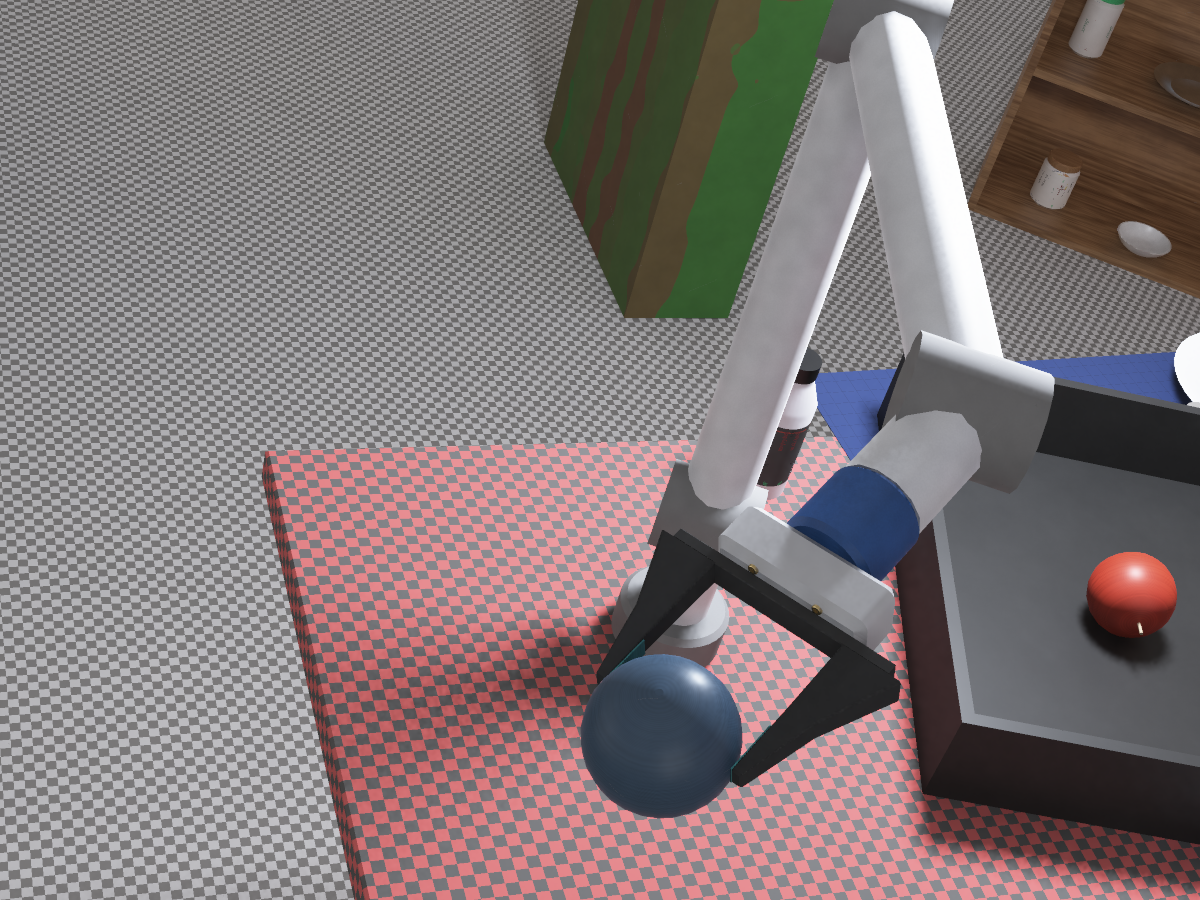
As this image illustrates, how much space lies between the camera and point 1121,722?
1.297 metres

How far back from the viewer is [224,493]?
2347 millimetres

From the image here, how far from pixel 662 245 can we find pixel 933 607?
155.1 centimetres

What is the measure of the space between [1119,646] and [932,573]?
0.184 m

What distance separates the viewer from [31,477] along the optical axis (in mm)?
2290

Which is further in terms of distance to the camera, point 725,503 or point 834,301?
point 834,301

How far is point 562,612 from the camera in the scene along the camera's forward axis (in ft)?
4.124

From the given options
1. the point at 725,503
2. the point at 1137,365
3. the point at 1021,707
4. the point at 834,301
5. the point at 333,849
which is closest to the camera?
the point at 725,503

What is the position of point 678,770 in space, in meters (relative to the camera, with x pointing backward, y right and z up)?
(-0.711, 0.031, -0.126)

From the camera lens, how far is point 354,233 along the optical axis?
2.839m

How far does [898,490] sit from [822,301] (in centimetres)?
33.2

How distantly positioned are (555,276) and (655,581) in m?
2.120

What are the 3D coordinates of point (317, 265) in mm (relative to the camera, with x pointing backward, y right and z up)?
(-2756, -431, 282)

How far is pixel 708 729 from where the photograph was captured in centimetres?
71.6

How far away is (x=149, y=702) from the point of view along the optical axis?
207.0 cm

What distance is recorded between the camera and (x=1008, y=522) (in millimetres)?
1438

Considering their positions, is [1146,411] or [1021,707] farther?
[1146,411]

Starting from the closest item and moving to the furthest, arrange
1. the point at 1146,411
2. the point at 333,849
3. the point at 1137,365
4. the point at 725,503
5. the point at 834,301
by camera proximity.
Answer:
the point at 725,503, the point at 1146,411, the point at 1137,365, the point at 333,849, the point at 834,301

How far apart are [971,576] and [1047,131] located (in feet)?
7.366

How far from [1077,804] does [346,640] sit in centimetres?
50.0

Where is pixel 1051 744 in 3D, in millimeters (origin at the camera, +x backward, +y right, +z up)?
(-1169, 293, -191)

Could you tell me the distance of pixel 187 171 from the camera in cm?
286.1

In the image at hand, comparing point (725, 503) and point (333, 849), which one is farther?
point (333, 849)
